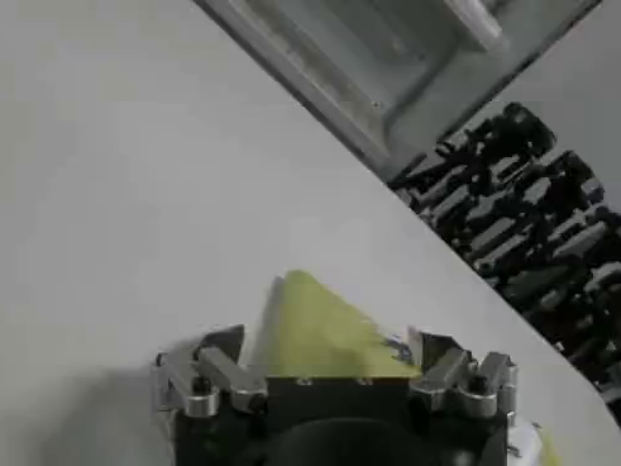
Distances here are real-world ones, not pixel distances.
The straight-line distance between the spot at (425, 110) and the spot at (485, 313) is 0.671 m.
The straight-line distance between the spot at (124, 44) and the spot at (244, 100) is 0.122 m.
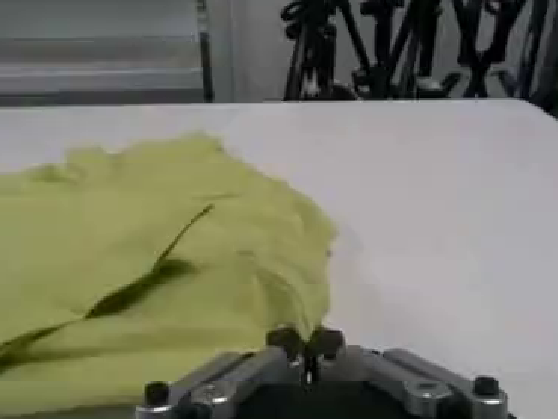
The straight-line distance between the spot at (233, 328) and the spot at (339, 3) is 1.097 m.
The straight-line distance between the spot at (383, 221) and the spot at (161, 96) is 1.076 m.
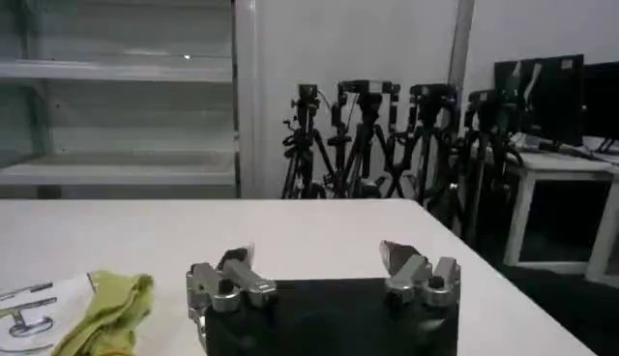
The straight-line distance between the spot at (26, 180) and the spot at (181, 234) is 0.954 m.
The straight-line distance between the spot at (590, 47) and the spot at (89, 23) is 2.543 m.
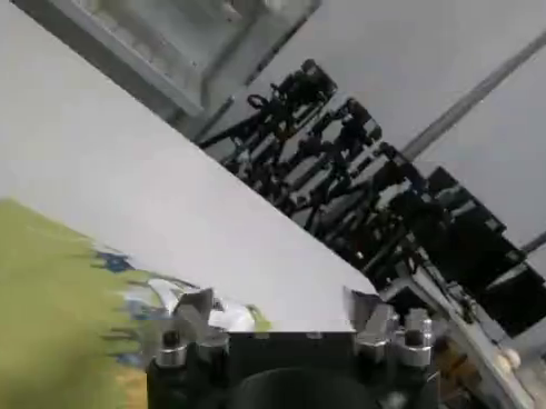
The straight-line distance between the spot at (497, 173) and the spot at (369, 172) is 1.018 m.
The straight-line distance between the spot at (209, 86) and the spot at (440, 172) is 1.451 m.
